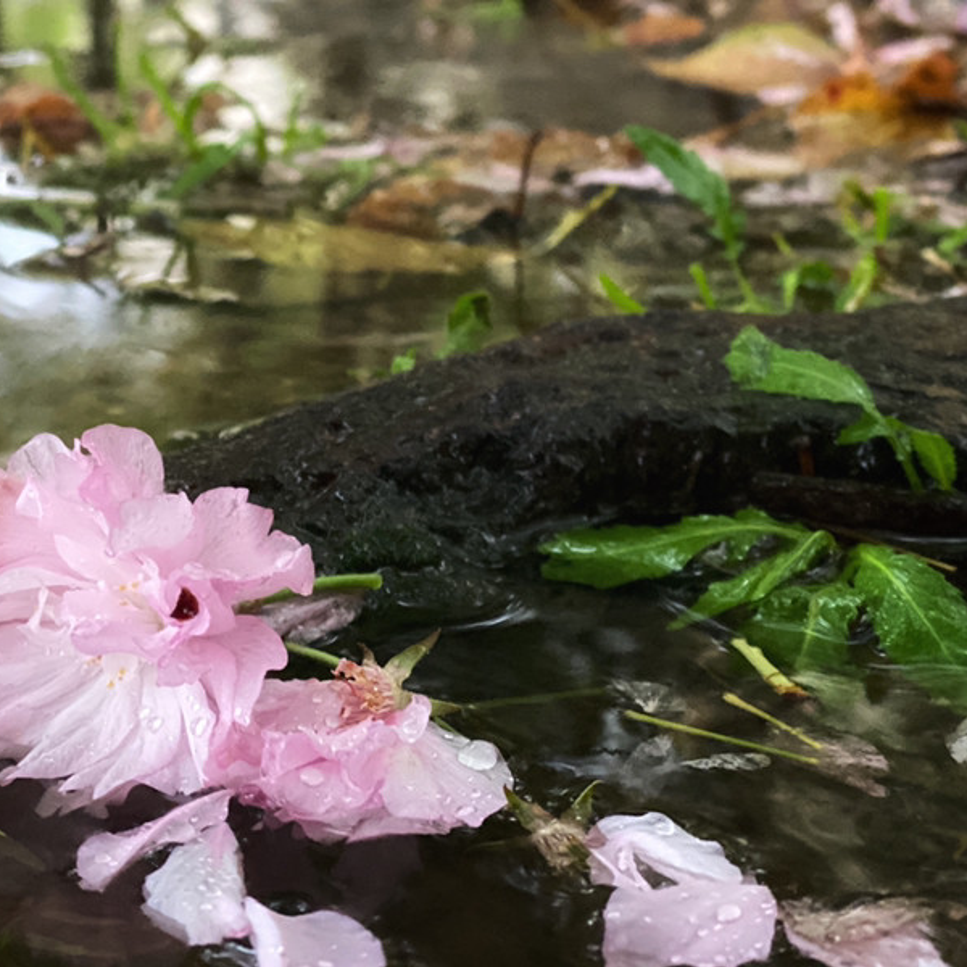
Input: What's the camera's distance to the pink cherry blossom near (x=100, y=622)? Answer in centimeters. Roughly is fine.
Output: 24 cm, roughly.
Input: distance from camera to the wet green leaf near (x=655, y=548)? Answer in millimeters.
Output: Roughly 298 mm.
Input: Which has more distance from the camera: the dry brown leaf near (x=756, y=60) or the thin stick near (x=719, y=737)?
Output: That's the dry brown leaf.
